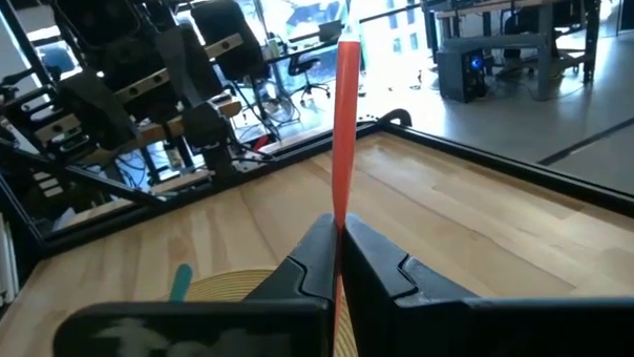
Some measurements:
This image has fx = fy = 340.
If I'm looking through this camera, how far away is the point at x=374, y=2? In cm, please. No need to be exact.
460 cm
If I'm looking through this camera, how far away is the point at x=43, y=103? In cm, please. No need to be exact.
25 cm
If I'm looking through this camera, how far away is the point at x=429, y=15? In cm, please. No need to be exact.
412 cm
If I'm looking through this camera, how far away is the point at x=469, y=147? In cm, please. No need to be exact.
57 cm
